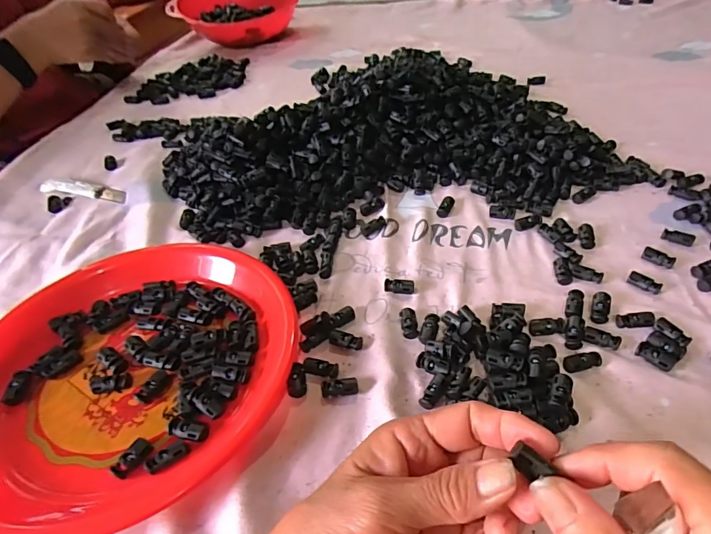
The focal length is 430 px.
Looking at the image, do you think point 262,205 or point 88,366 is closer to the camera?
point 88,366

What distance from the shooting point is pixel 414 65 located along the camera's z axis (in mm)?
560

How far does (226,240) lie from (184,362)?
6.17 inches

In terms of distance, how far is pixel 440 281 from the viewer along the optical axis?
0.397 metres

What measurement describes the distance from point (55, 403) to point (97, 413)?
41mm

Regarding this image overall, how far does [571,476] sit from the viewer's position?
0.166 meters

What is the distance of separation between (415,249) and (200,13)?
2.438 ft

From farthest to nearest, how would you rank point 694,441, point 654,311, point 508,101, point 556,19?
1. point 556,19
2. point 508,101
3. point 654,311
4. point 694,441

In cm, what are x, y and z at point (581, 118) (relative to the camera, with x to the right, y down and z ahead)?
(30.2, -19.5, 56.8)

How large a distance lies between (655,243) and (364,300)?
11.14 inches

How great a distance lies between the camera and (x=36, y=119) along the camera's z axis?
783mm

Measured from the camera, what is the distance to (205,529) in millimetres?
269

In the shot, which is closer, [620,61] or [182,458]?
[182,458]

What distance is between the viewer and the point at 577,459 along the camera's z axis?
167mm

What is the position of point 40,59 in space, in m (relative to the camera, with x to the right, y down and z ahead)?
(-0.442, -0.290, 0.691)

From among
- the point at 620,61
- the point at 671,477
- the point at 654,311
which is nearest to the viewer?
the point at 671,477

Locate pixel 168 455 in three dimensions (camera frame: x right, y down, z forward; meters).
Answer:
(-0.126, 0.129, 0.298)

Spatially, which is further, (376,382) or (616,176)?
(616,176)

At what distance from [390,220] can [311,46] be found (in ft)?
1.854

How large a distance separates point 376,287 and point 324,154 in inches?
7.52

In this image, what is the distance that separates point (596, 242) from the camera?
16.03 inches

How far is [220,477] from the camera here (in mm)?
287

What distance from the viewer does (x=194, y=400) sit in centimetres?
31.9
